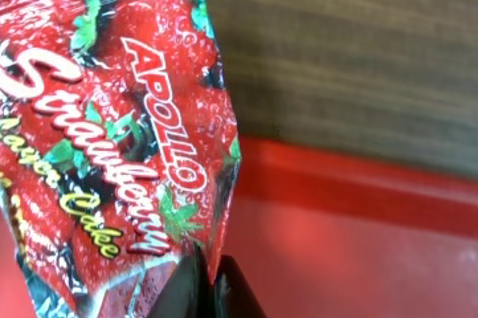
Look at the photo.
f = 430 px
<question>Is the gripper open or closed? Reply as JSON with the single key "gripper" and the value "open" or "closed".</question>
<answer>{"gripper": "closed"}</answer>
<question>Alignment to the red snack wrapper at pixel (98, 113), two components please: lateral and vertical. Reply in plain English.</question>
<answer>To aim the arm at the red snack wrapper at pixel (98, 113), jog it 2.2 centimeters to the left and 3.5 centimeters up.</answer>
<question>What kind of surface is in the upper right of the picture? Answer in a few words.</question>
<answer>A brown wood-grain surface</answer>
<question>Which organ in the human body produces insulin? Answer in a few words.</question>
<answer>The pancreas</answer>
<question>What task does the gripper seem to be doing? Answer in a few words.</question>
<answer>Holding or moving a packaged item</answer>
